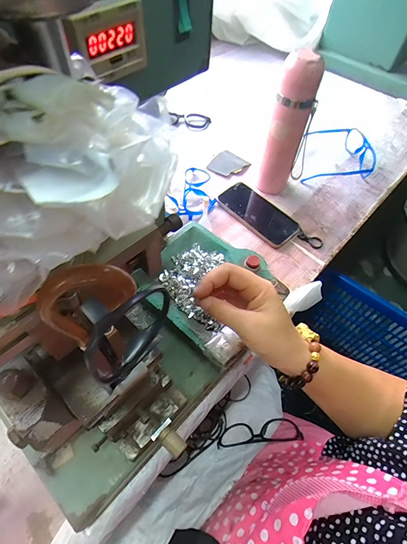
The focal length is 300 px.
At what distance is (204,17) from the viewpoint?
219 millimetres

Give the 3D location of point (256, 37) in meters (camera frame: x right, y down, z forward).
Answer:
(0.172, -0.763, 0.993)

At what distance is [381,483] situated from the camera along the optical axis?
0.796 feet

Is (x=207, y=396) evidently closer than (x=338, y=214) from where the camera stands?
Yes

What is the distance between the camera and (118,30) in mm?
174

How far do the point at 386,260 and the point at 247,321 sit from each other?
1.527 m

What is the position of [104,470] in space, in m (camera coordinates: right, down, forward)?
(-0.106, 0.211, 0.325)

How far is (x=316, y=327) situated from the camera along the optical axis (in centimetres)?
121.3

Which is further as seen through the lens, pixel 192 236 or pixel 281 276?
pixel 281 276

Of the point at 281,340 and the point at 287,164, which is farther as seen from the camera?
the point at 287,164

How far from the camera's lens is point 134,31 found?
7.11 inches

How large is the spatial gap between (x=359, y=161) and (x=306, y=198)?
18.0 centimetres

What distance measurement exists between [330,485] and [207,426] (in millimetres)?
324

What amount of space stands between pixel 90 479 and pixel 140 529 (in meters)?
0.216

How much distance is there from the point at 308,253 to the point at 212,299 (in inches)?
12.03

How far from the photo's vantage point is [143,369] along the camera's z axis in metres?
0.245

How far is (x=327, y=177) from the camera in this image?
648 mm

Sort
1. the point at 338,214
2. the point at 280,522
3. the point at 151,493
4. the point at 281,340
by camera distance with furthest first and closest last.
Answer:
the point at 338,214 > the point at 151,493 > the point at 281,340 > the point at 280,522

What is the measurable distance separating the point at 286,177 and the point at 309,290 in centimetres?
24.3

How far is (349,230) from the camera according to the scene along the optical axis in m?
0.588

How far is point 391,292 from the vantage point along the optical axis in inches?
56.13

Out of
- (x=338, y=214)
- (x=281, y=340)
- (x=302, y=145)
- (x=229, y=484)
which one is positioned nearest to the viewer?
(x=281, y=340)

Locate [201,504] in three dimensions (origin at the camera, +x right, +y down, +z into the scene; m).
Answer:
(-0.003, 0.331, 0.436)
